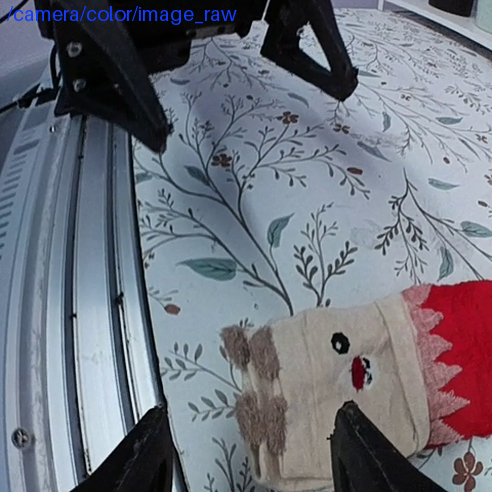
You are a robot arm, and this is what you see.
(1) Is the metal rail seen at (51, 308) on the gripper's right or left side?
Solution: left
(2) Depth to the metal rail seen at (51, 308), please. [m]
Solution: 0.178 meters
